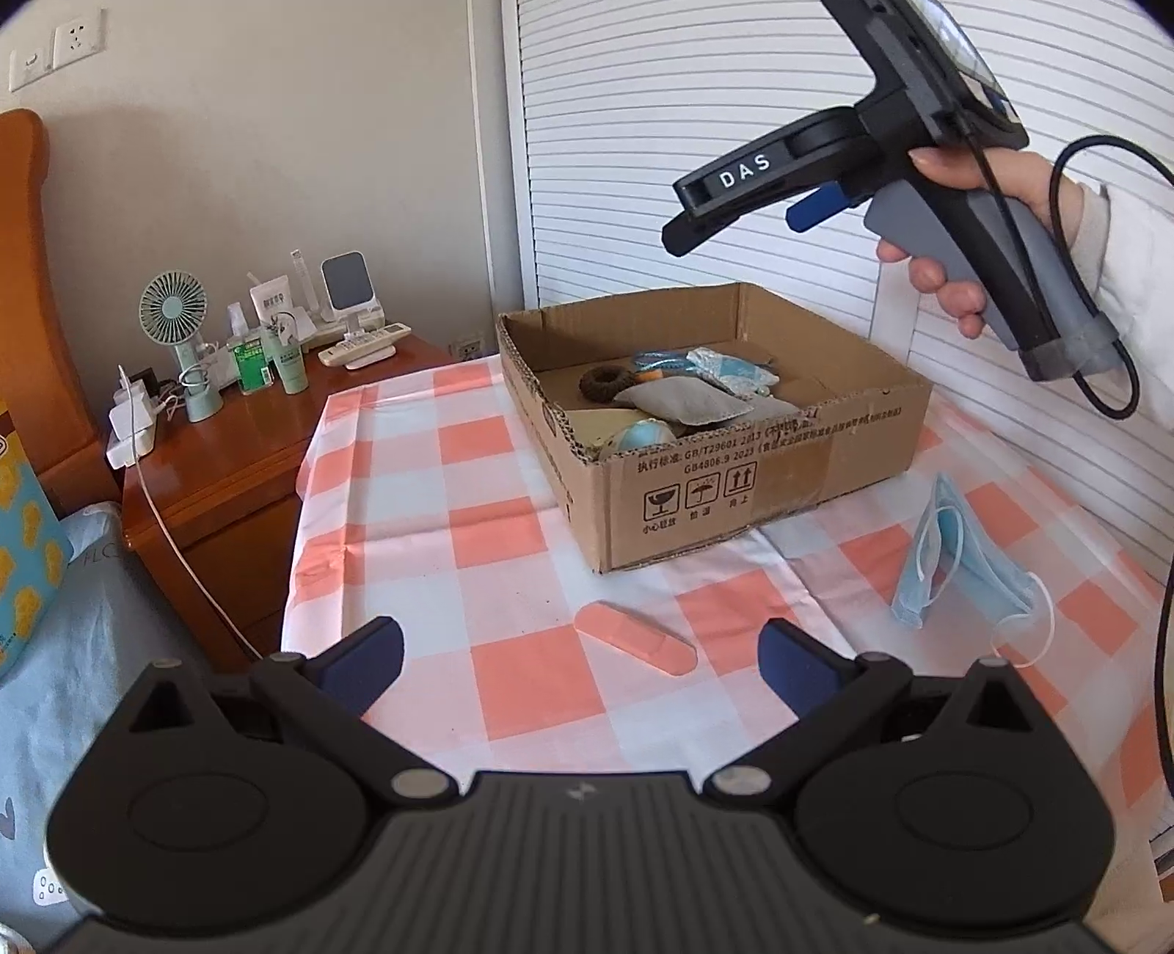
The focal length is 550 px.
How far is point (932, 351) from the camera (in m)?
0.49
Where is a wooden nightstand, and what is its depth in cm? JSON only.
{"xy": [221, 475], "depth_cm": 51.1}
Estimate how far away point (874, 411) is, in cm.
29.9
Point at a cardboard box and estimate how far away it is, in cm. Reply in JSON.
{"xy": [646, 505], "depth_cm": 27.7}
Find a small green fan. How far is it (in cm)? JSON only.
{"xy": [173, 306], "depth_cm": 54.6}
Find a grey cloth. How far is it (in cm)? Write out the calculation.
Location: (682, 398)
Edge pixels: (629, 388), (745, 413)
Span in the image = sqrt((745 - 629)^2 + (413 - 388)^2) = 119 px
Physical span: about 8.7 cm
Depth = focal length * physical span / span in the image = 550 * 8.7 / 119 = 40.2 cm
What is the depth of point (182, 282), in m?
0.54
